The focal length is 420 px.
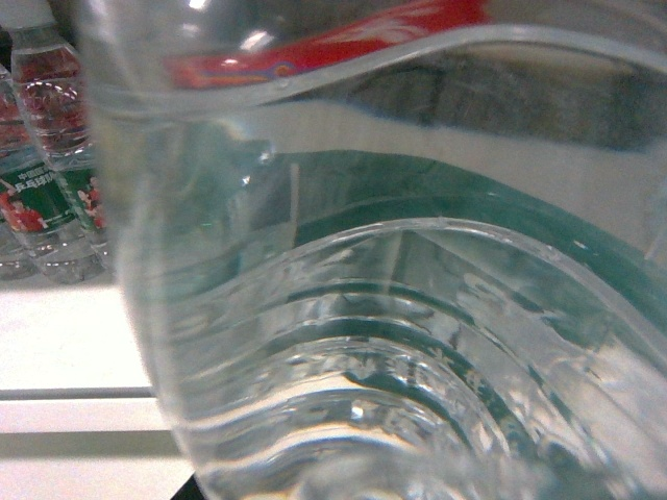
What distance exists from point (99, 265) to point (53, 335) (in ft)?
0.23

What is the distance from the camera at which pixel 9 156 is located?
11.93 inches

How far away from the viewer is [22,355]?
329mm

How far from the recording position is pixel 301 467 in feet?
0.26

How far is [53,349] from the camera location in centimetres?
33.2

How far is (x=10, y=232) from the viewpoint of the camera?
363 mm

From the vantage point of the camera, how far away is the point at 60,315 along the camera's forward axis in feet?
1.20

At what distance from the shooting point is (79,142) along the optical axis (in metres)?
0.29

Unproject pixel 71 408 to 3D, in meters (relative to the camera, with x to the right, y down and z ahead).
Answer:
(-0.194, 0.108, 0.298)

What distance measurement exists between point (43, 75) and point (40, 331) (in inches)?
8.08

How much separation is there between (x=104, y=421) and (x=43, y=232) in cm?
16.7

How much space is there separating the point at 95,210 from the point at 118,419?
16.2cm

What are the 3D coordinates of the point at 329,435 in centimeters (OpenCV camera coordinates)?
(-0.3, 4.9, 11.6)

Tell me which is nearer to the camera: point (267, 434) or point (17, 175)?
point (267, 434)

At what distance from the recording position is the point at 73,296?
38.2cm

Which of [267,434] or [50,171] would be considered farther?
[50,171]

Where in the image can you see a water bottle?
[397, 314]
